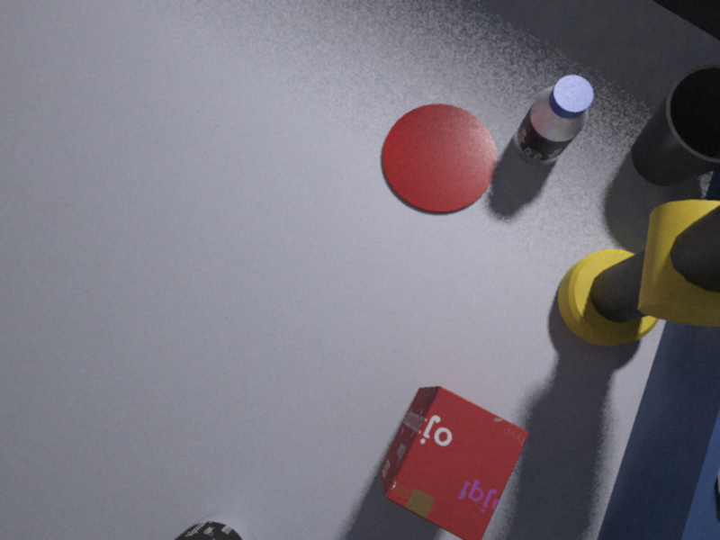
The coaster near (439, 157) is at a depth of 569 millimeters.
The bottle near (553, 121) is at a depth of 496 millimeters.
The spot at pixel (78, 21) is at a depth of 597 millimeters.
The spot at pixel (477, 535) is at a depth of 382 millimeters.
